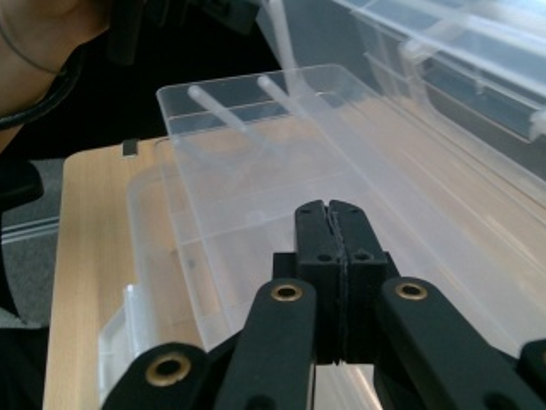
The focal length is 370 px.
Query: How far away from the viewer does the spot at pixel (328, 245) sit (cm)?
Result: Maybe 8.7 cm.
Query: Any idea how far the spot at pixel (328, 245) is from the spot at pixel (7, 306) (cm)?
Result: roughly 52.2 cm
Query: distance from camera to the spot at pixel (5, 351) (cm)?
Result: The camera is 34.6 cm from the spot at pixel (5, 351).
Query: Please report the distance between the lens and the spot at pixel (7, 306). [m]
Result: Roughly 0.470 m from the viewpoint.
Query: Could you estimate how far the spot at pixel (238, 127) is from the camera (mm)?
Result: 331 mm, roughly.
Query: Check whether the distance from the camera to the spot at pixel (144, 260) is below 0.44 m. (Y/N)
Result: Y
